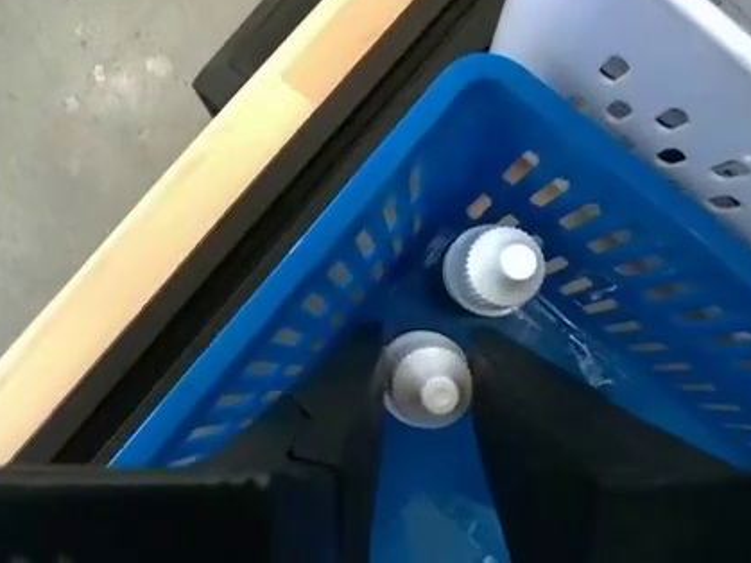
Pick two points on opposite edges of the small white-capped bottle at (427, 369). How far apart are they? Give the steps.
Physical size ≈ 1.6 cm
Edges: (427, 332), (427, 427)
Size in the image = 427 - 332 = 95 px
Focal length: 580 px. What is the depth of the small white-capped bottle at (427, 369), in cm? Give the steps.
Distance = focal length × physical size / size in the image = 580 × 1.6 / 95 = 9.8 cm
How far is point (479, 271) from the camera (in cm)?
9.8
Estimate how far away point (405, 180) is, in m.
0.094
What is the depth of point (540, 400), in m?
0.074
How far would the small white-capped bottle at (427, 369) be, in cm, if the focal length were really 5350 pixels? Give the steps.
Distance = focal length × physical size / size in the image = 5350 × 1.6 / 95 = 90.1 cm
